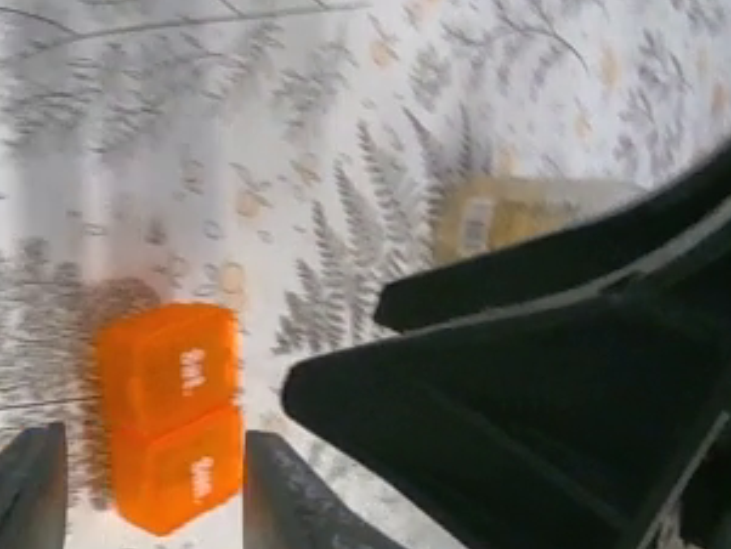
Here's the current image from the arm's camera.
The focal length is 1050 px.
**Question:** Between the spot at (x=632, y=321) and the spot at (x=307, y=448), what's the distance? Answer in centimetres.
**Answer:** Straight line: 18.9 centimetres.

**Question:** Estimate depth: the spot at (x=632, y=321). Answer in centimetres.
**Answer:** Estimated at 20.4 centimetres.

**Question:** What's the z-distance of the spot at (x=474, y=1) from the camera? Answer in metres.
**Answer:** About 0.438 metres from the camera.

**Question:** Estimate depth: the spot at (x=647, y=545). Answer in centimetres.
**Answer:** Its depth is about 21.2 centimetres.

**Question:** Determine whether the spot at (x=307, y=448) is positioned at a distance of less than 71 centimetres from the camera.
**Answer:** Yes

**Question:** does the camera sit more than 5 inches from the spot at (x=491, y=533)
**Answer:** Yes

